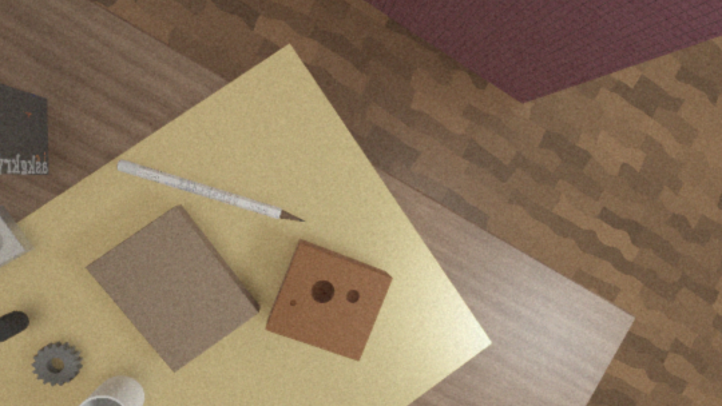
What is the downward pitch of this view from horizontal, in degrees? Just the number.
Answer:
83
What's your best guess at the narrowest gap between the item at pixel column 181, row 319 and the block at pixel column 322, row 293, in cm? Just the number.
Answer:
1
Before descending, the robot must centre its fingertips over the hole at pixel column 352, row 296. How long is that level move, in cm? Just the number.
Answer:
3
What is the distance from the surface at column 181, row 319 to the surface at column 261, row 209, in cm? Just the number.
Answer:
10
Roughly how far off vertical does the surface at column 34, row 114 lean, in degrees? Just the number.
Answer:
0
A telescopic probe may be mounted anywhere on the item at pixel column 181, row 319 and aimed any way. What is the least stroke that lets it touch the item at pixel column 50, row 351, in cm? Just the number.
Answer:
5
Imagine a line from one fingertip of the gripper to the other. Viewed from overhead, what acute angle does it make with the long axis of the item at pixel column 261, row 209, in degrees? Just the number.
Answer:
18
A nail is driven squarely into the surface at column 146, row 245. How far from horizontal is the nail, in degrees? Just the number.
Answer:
90
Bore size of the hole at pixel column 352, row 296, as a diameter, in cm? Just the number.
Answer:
1
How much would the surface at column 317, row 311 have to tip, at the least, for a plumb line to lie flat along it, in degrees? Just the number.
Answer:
90
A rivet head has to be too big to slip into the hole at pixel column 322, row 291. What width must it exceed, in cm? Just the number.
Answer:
2
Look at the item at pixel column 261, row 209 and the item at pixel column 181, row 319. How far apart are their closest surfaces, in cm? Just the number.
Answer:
1
